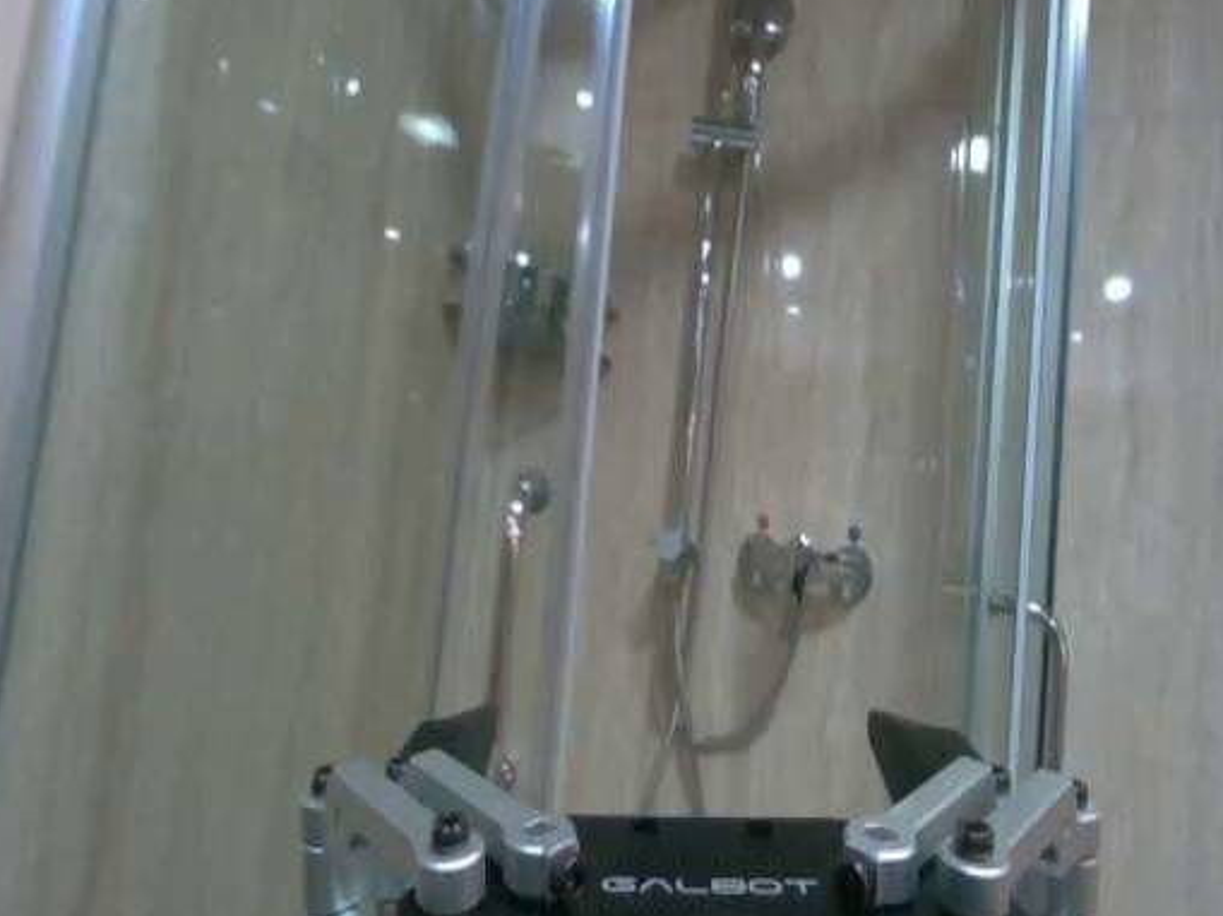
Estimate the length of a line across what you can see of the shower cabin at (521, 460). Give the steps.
Real size: about 87.7 cm
Opposite edges: (6, 460), (1056, 460)
Size in the image = 1056 - 6 = 1050 px
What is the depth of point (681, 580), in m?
1.171
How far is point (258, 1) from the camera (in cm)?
76.7
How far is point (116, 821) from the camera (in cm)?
65.4
